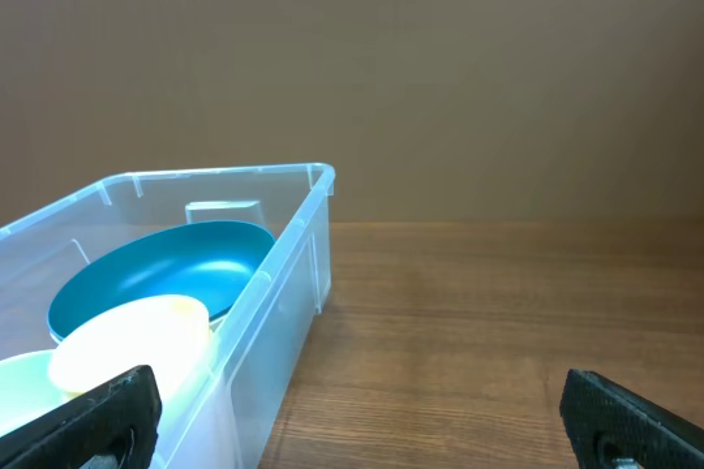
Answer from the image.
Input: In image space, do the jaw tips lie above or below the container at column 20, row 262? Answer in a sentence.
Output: The jaw tips appear below the container at column 20, row 262 in the picture.
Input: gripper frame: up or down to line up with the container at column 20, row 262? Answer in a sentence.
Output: It's down in the gripper's frame.
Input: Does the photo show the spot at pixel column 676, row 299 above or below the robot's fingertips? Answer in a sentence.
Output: The spot at pixel column 676, row 299 appears above the robot's fingertips in the photo.
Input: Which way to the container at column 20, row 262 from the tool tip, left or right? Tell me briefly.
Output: Left for the container at column 20, row 262.
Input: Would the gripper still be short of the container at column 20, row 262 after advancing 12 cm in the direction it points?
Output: yes
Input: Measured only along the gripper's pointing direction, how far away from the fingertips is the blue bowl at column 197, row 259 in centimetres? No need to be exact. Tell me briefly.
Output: Roughly 34 cm.
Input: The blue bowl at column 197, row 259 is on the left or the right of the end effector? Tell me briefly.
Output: Left, as far as I can tell.
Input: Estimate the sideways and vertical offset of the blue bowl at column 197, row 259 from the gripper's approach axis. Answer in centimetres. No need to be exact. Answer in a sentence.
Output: Move the gripper 20 cm to the left and 15 cm down.
